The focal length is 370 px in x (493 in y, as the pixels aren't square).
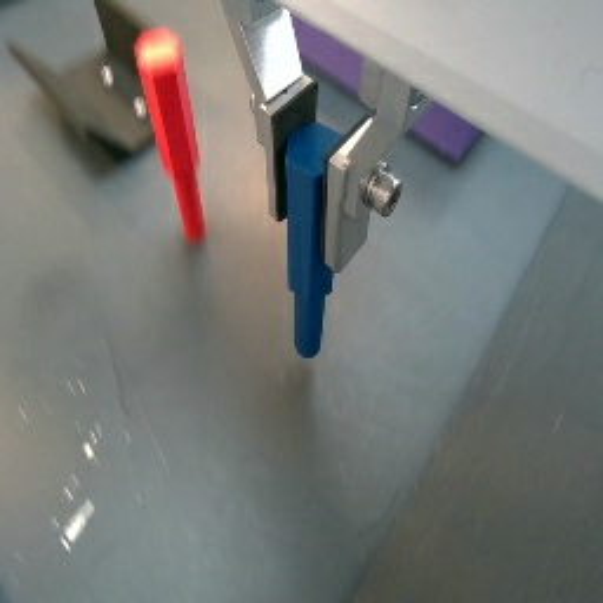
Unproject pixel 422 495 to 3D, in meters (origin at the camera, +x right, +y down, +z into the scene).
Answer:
(0.063, 0.071, 0.179)

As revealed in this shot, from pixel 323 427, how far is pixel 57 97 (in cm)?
26.2

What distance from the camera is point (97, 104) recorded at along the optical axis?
1.046ft

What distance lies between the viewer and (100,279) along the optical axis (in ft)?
0.806

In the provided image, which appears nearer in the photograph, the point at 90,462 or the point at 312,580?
the point at 312,580

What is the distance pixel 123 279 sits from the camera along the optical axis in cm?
24.6

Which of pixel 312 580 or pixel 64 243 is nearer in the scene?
pixel 312 580

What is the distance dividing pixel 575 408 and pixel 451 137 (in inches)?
7.30

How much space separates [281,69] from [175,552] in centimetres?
16.9

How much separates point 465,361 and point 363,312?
0.066 meters

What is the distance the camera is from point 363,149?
0.352 ft

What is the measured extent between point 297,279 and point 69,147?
0.248 m

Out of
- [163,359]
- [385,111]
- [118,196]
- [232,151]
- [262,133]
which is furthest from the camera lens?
[232,151]

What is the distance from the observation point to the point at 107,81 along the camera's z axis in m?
0.326

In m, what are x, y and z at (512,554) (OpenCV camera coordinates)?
(0.082, 0.072, 0.138)

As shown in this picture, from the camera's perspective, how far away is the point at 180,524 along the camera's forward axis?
18.3cm

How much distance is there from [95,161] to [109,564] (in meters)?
0.228

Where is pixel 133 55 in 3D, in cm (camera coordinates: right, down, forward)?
(-14.4, -16.5, 32.5)

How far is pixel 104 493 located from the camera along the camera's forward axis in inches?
7.39

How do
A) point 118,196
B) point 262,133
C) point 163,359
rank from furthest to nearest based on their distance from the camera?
point 118,196
point 163,359
point 262,133

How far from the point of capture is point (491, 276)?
25.5 cm

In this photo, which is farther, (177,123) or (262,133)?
(177,123)

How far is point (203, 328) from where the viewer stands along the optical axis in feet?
0.759
